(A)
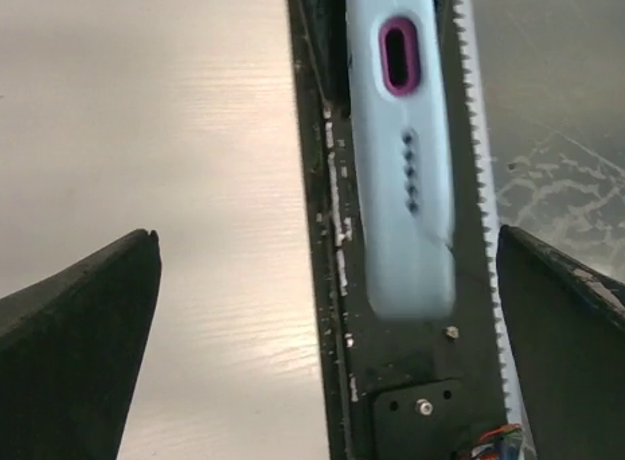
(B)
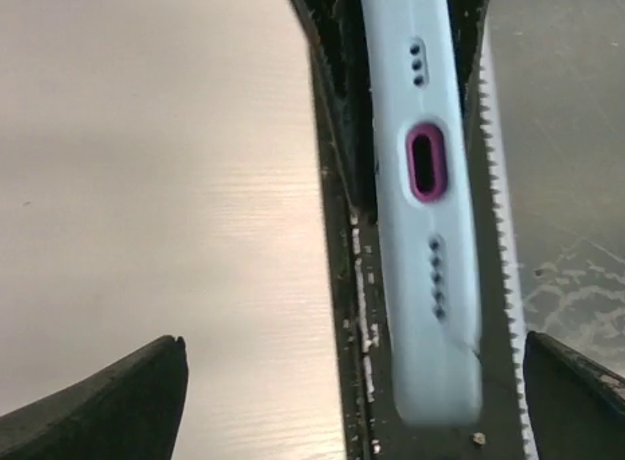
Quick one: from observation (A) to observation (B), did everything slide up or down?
down
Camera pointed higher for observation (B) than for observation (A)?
yes
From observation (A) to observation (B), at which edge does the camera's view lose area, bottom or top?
bottom
